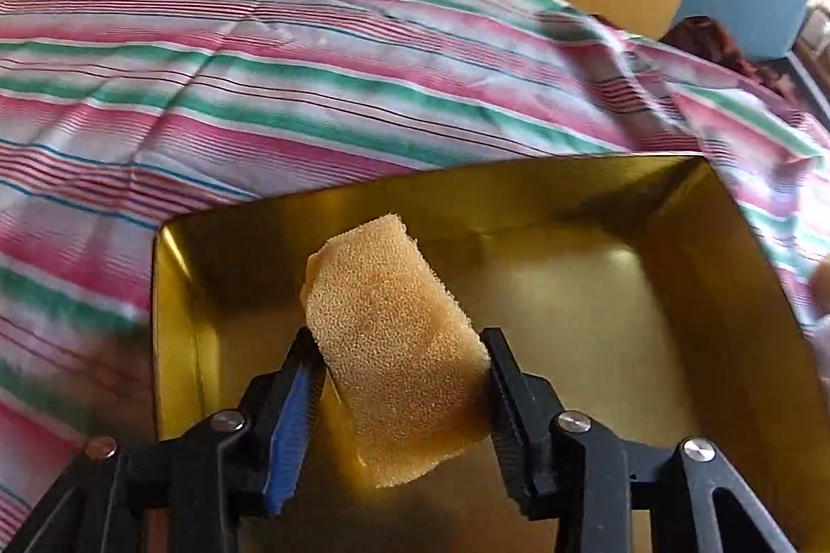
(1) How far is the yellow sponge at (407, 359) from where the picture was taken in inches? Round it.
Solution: about 4 inches
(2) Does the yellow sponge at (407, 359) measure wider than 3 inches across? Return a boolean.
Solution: false
